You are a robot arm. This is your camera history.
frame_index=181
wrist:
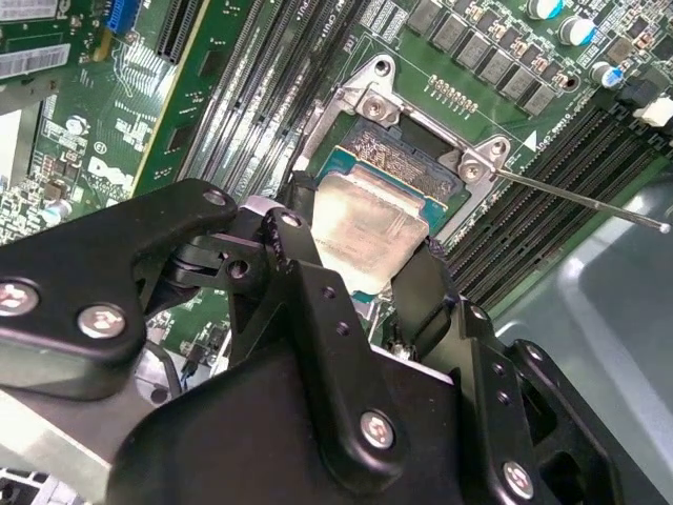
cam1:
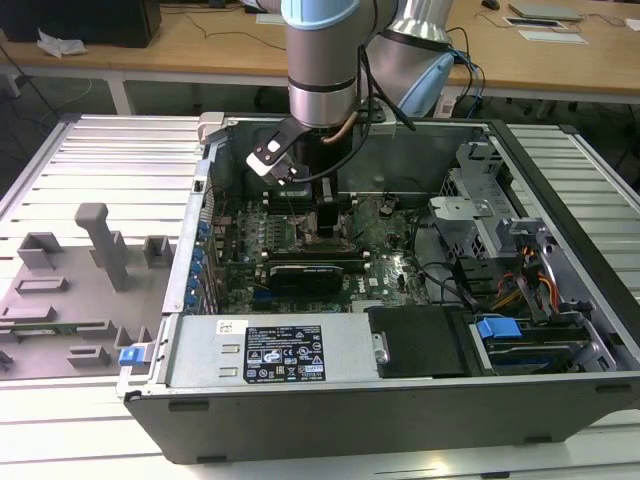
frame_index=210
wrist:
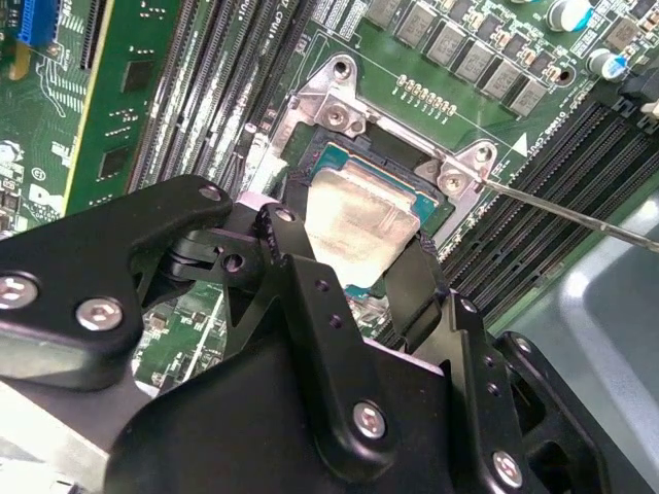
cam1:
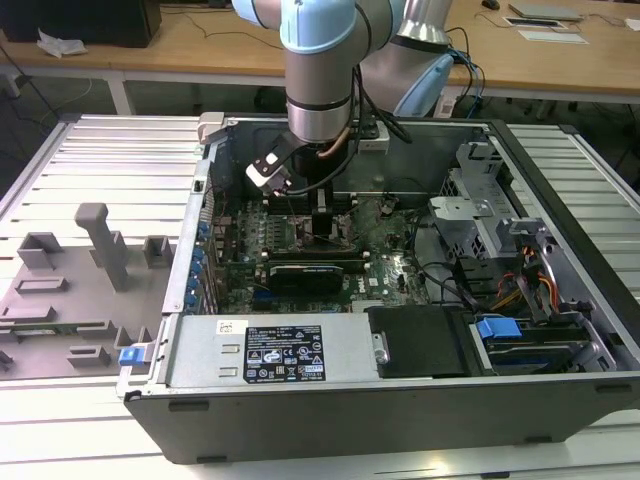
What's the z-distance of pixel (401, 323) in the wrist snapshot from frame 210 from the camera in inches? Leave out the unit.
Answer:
5.2
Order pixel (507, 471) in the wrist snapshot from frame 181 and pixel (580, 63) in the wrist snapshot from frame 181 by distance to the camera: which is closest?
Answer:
pixel (507, 471) in the wrist snapshot from frame 181
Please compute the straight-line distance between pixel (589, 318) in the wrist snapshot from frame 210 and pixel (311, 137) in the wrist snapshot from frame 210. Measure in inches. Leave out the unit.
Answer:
4.8
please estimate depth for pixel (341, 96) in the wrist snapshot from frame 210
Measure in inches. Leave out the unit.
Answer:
5.1
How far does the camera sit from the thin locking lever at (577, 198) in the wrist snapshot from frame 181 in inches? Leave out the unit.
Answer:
4.9
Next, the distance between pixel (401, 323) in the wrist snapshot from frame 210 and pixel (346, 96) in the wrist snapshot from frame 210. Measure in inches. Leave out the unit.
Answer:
3.0
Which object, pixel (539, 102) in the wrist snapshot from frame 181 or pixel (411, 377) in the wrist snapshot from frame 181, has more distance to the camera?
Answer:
pixel (539, 102) in the wrist snapshot from frame 181
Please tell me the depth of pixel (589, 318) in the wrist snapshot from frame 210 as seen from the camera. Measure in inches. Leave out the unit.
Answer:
6.0
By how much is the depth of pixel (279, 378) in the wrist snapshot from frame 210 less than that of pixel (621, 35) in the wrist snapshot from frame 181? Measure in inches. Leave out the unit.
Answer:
2.9
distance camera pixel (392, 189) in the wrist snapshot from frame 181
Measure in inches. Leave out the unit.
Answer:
5.5
